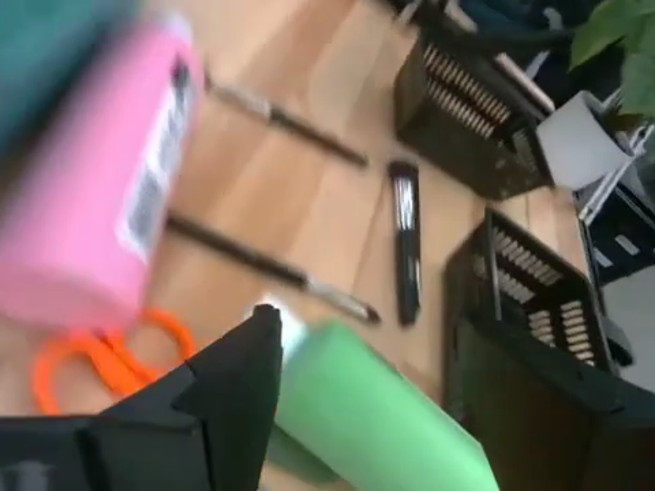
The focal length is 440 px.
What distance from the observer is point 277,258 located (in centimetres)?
23.8

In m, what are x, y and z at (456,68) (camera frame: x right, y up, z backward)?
(0.121, 0.166, -0.414)

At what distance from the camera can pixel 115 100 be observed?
0.165 m

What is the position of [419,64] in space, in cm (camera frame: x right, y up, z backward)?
(7.6, 14.9, -36.3)

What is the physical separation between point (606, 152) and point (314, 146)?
0.351m

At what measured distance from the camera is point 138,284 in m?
0.147

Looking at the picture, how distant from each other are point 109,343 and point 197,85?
0.405 feet

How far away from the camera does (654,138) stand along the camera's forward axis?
414mm

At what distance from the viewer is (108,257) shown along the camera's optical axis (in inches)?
5.41

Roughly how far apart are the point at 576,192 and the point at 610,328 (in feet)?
0.699

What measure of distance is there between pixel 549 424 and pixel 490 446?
0.023 metres

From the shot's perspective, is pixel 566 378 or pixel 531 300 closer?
pixel 566 378

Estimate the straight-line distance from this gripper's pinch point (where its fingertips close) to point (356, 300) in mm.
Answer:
143

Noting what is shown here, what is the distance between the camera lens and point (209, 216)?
0.743 feet

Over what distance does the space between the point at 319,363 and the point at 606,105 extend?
46.4 centimetres

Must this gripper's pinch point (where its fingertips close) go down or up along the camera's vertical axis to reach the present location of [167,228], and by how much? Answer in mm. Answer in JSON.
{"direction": "up", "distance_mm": 28}

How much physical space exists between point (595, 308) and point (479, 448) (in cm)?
18.1

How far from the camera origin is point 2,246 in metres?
0.128

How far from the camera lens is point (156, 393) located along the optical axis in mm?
63

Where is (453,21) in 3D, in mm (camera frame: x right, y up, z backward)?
(161, 287, -561)

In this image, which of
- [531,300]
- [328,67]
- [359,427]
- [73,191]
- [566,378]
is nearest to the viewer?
[566,378]

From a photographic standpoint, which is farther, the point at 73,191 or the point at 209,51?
the point at 209,51

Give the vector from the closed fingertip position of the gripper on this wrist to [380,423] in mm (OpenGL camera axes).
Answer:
(8, -47, -55)

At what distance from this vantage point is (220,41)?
304 millimetres

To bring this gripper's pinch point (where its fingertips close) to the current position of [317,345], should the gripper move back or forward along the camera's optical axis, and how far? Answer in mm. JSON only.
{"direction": "forward", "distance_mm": 62}

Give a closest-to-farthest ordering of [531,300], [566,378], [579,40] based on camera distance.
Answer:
[566,378] < [531,300] < [579,40]

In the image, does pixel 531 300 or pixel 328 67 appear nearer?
pixel 531 300
